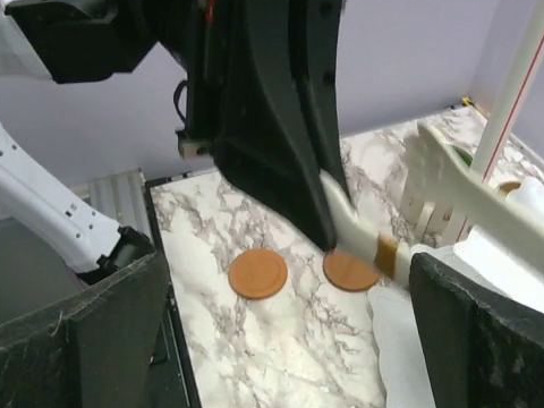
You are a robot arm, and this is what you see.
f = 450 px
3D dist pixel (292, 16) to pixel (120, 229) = 42.9 cm
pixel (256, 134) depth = 21.9 cm
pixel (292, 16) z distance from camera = 20.6 cm
